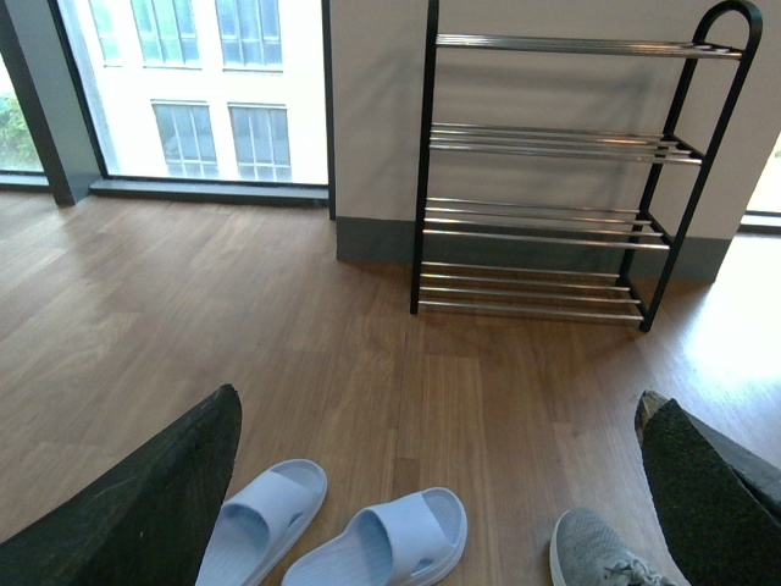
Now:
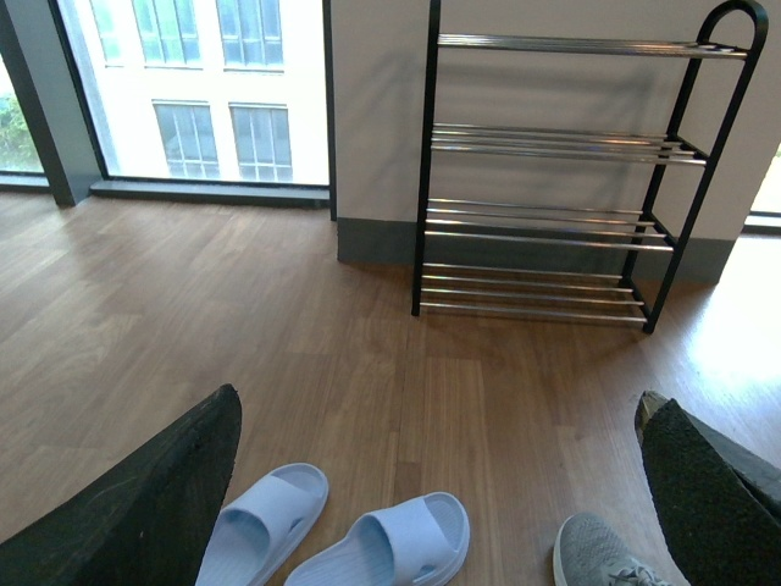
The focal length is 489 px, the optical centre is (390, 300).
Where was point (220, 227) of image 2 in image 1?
[219, 226]
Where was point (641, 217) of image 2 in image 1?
[638, 216]
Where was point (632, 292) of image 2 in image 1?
[629, 290]
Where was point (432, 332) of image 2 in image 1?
[430, 330]
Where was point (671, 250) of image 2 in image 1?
[668, 249]
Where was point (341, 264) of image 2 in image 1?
[340, 263]
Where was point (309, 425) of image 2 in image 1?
[308, 422]
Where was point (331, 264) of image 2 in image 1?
[330, 263]
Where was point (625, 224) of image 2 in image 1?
[622, 222]
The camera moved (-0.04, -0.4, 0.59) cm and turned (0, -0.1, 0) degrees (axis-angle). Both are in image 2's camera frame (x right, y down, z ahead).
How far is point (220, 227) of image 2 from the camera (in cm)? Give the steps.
Same point in image 1: (219, 226)
Lens distortion: small
Corrected for the turn = (219, 226) rotated by (0, 0.1, 0) degrees = (220, 226)
Shift in y = 226 − 227 = -1 px, too small to triangulate
Estimated depth ≈ 137.7 cm
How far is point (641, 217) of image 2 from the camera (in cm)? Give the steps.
Same point in image 1: (638, 216)
Lens distortion: small
Corrected for the turn = (638, 216) rotated by (0, 0.1, 0) degrees = (639, 216)
Shift in x = 639 − 641 = -2 px, too small to triangulate
Estimated depth ≈ 110.9 cm
